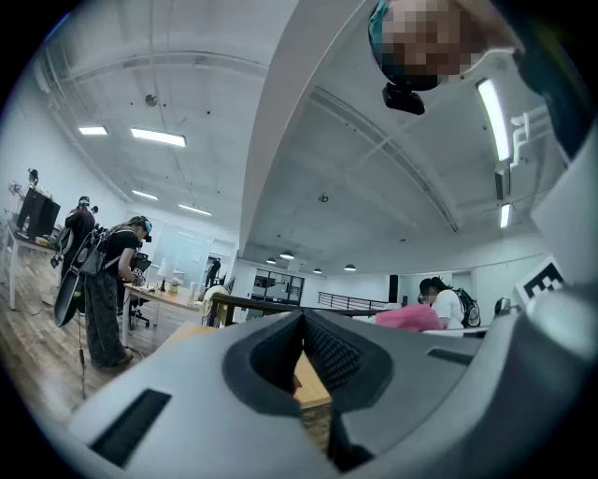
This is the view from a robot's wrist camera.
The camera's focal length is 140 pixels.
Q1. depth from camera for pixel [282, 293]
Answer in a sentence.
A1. The distance between the camera and pixel [282, 293] comes out to 6.52 meters.

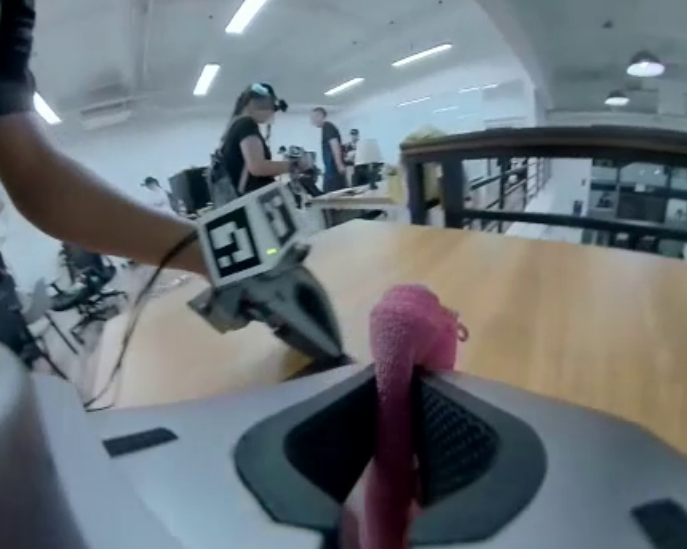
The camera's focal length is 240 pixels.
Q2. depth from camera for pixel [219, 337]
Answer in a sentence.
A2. The distance between the camera and pixel [219, 337] comes out to 0.36 meters.

